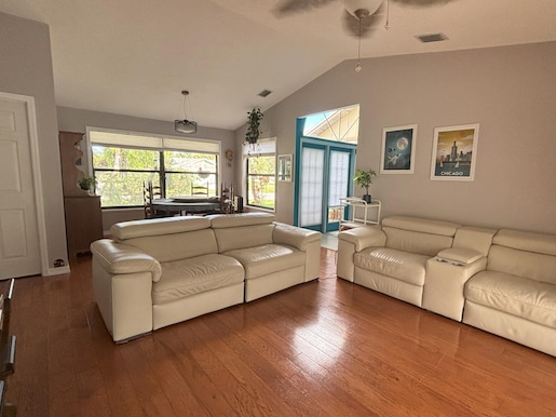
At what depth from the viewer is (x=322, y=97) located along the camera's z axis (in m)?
5.05

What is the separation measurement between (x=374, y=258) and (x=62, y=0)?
4231mm

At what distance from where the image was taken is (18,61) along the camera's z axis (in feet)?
10.7

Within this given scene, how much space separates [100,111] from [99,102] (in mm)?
472

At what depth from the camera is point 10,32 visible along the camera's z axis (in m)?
3.20

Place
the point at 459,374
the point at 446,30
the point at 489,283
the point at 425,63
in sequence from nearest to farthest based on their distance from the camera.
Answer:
the point at 459,374 < the point at 489,283 < the point at 446,30 < the point at 425,63

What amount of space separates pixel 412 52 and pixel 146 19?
3.29m

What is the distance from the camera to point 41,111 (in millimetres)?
3440

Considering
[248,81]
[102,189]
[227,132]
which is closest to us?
[248,81]

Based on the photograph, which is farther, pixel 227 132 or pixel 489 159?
pixel 227 132

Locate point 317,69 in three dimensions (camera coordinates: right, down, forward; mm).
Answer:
(705, -2380, 4892)

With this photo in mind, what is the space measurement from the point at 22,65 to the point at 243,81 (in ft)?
9.50

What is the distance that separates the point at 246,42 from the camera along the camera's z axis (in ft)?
13.0

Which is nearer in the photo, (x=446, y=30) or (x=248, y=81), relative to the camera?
(x=446, y=30)

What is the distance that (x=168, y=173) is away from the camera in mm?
6831

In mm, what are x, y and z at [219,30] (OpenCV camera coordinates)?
(-723, -2243, 3684)

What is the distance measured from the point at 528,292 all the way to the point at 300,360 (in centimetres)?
192

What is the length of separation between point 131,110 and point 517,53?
20.6 ft

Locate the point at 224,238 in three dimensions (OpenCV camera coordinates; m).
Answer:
(-0.60, 0.34, 3.25)

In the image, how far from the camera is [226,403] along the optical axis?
164 cm

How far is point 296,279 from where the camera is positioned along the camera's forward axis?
10.8 feet

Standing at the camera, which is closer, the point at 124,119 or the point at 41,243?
the point at 41,243

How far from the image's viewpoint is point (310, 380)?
1815 mm
